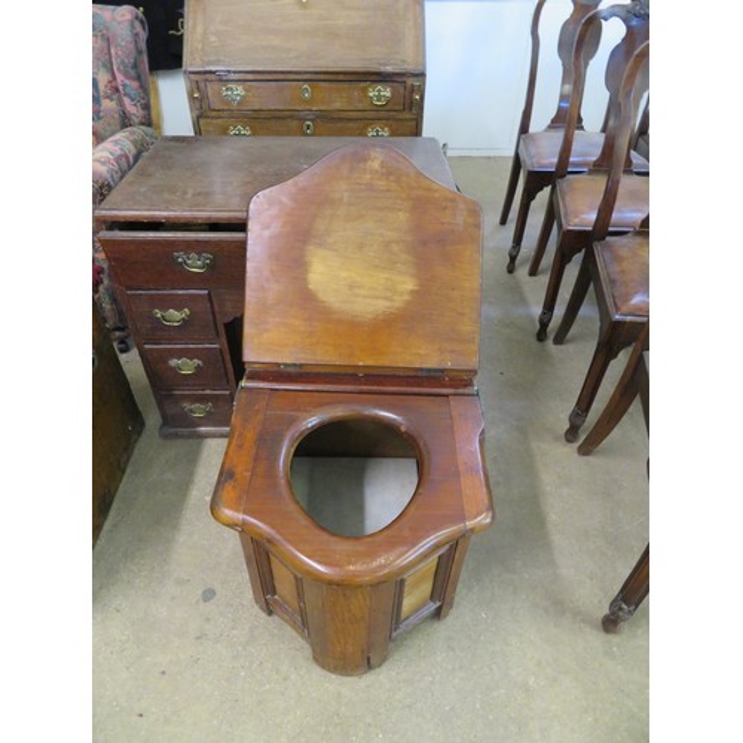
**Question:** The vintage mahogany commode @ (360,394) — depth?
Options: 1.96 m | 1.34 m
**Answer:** 1.34 m

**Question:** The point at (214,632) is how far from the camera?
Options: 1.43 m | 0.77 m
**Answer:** 1.43 m

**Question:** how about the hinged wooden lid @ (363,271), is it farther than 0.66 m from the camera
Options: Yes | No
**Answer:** Yes

